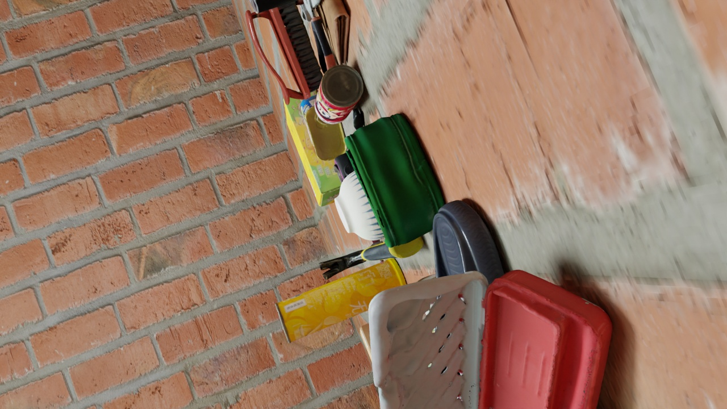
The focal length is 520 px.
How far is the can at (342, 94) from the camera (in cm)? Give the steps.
Opposite edges: (339, 64), (339, 123)
Real span across the line of sight ≈ 7.9 cm
Apparent span = 123 − 64 = 59 px
Depth = focal length × real span ÷ apparent span = 520 × 7.9 ÷ 59 = 69.6 cm
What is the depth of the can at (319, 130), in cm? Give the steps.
Opposite edges: (311, 96), (335, 158)
Real span across the line of sight ≈ 11.9 cm
Apparent span = √((335 − 311)² + (158 − 96)²) = 66 px
Depth = focal length × real span ÷ apparent span = 520 × 11.9 ÷ 66 = 93.8 cm
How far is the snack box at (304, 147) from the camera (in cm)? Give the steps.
Opposite edges: (290, 97), (331, 202)
Real span across the line of sight ≈ 23.2 cm
Apparent span = √((331 − 290)² + (202 − 97)²) = 113 px
Depth = focal length × real span ÷ apparent span = 520 × 23.2 ÷ 113 = 106.8 cm
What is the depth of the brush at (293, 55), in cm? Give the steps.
Opposite edges: (269, 0), (299, 98)
Real span across the line of sight ≈ 14.1 cm
Apparent span = √((299 − 269)² + (98 − 0)²) = 102 px
Depth = focal length × real span ÷ apparent span = 520 × 14.1 ÷ 102 = 71.9 cm
